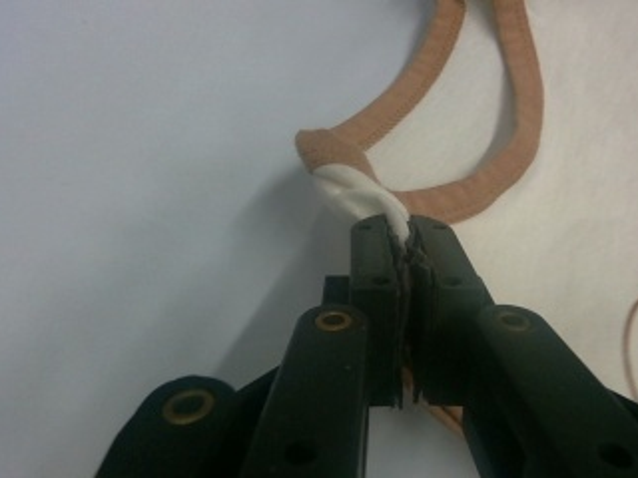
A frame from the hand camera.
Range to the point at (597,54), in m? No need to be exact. Close to 0.16 m.
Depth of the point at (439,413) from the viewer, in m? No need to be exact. Approximately 0.11 m.
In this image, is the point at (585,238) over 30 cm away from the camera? Nope
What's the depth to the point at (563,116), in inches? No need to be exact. I'd say 6 in.
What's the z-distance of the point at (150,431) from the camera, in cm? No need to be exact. 6 cm, roughly.
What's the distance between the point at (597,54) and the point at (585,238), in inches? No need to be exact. My estimate is 3 in.
